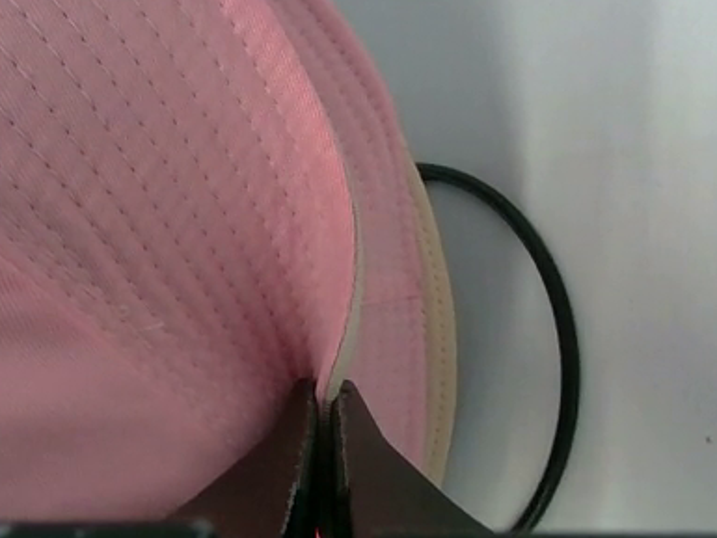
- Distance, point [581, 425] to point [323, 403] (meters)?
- About 0.093 meters, straight-line.
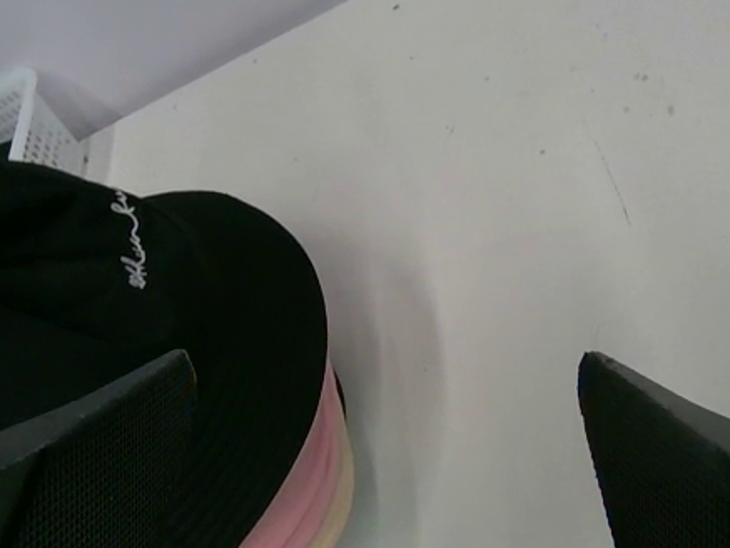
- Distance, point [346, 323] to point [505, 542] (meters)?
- About 0.192 meters, straight-line.
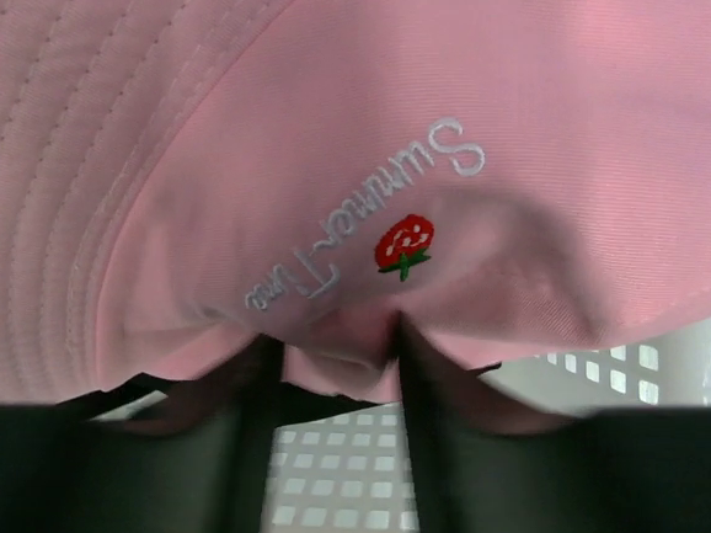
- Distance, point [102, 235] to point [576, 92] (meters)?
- About 0.107 meters, straight-line.
